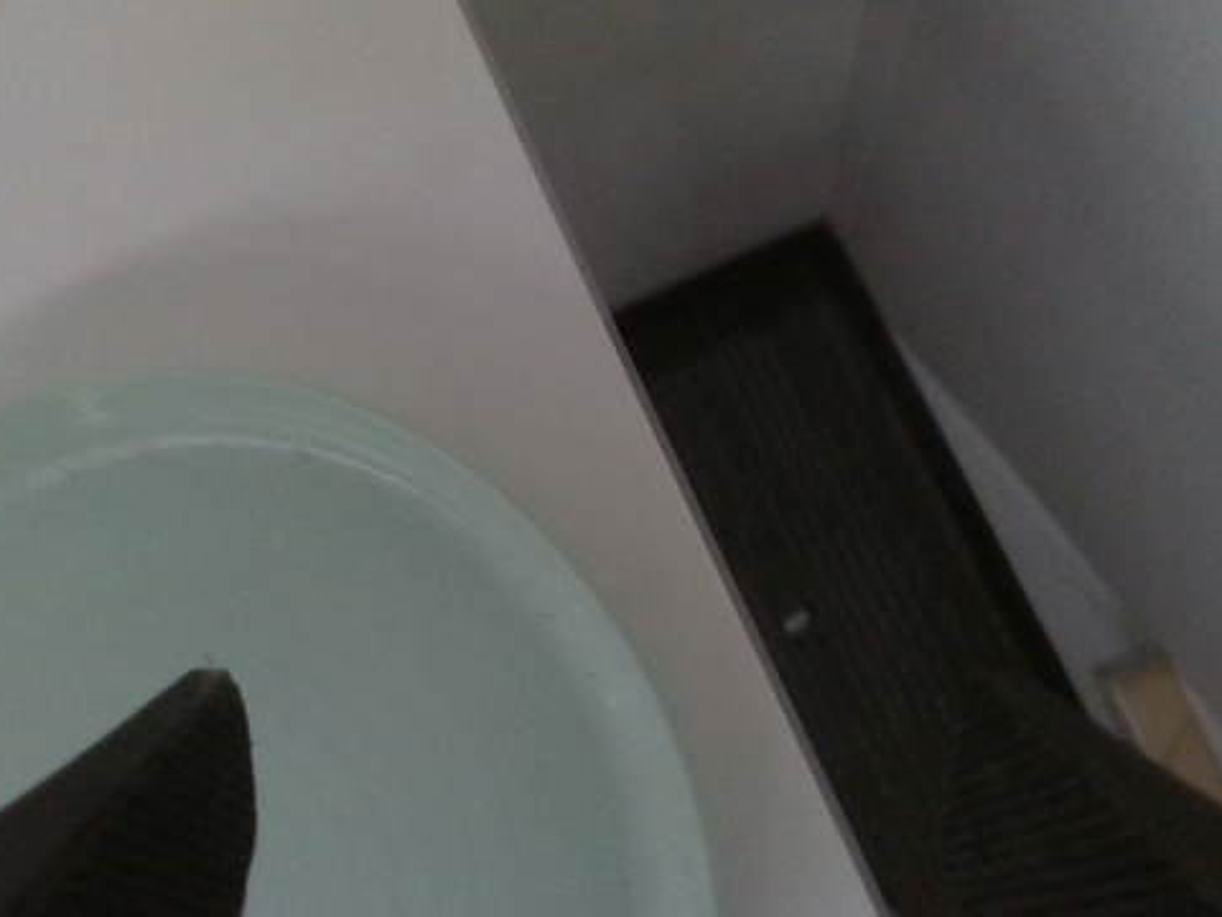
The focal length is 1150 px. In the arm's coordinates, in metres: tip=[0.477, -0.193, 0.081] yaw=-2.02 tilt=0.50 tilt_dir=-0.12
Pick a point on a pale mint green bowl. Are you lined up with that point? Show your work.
Pale mint green bowl: at (146, 531)
Spot straight below the gripper: (651, 706)
Offset right in the picture: about -0.097 m
Offset up in the picture: about 0.032 m
Picture right, in the arm's axes = (cos(yaw), sin(yaw)) = (cos(-2.02), sin(-2.02)) = (-0.434, -0.901)
Picture up, in the arm's axes = (-sin(yaw), cos(yaw)) = (0.901, -0.434)
Move = offset right * picture right + offset up * picture up = -0.097 * (-0.434, -0.901) + 0.032 * (0.901, -0.434) = (0.071, 0.074) m
New position = tip + move = (0.477, -0.193) + (0.071, 0.074) = (0.548, -0.119) m
Length of the move = sqrt(0.071^2 + 0.074^2) = 0.103 m
Lined up (within 0.02 m)? 0.103 >= 0.02, so no
